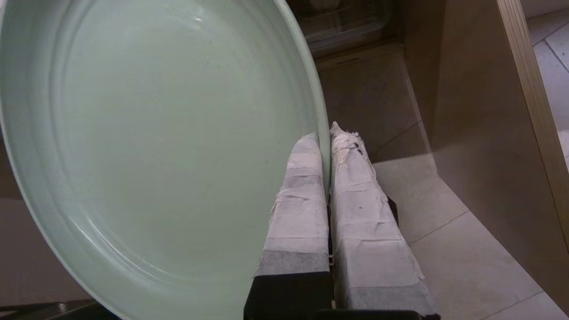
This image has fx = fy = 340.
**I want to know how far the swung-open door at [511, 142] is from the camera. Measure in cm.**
Approx. 30.8 centimeters.

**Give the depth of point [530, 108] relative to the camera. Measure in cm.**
Approx. 25.1 centimeters.

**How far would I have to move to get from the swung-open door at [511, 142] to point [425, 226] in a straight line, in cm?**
Approx. 90.3 centimeters.

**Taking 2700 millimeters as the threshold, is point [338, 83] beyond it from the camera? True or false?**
False.

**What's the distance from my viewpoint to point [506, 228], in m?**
Approx. 0.415 meters.

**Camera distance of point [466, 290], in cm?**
Approx. 111.6 centimeters.

